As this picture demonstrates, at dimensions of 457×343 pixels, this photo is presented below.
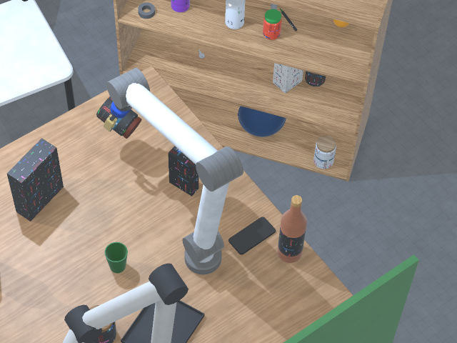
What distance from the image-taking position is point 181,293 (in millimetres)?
2808

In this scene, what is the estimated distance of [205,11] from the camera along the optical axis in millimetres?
4175

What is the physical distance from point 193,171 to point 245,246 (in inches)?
10.82

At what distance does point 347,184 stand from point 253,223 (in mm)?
929

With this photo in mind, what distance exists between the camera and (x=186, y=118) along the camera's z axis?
3.886 metres

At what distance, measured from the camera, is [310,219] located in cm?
441.6

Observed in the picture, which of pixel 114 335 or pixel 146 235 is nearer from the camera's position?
pixel 114 335

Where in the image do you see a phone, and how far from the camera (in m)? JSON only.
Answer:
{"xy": [252, 235], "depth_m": 3.639}

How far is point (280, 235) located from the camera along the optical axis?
11.503ft

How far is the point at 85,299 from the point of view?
3.517 m

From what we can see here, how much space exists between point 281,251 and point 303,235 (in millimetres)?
110

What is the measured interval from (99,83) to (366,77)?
1238 mm

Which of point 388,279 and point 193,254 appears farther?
point 193,254

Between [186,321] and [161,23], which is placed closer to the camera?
[186,321]

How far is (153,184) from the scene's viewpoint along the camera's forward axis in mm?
3744

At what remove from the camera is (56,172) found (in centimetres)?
363.0

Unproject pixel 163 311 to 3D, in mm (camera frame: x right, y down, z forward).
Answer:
(-158, 337, 2872)

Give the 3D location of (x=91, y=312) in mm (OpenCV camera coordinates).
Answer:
(-334, 344, 2901)
